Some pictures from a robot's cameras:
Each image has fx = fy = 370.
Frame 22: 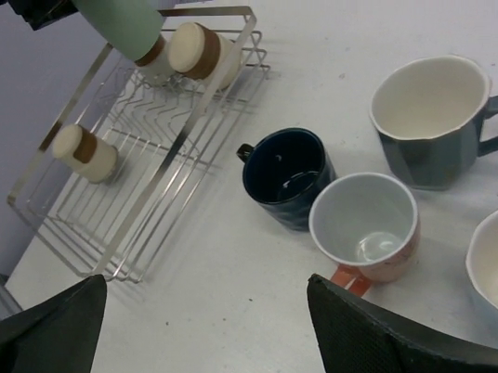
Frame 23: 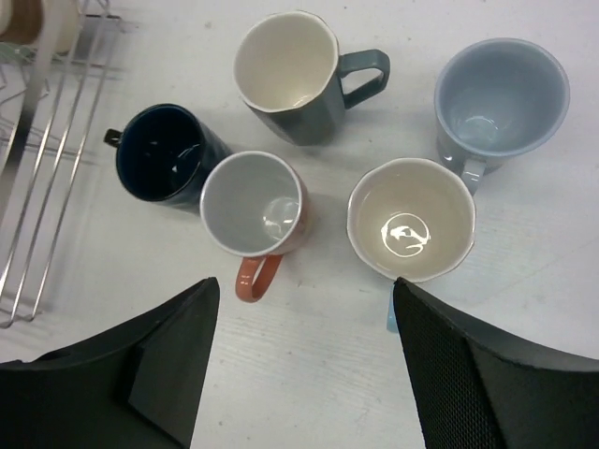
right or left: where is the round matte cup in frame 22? Right.
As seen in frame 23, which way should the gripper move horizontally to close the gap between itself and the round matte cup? Right.
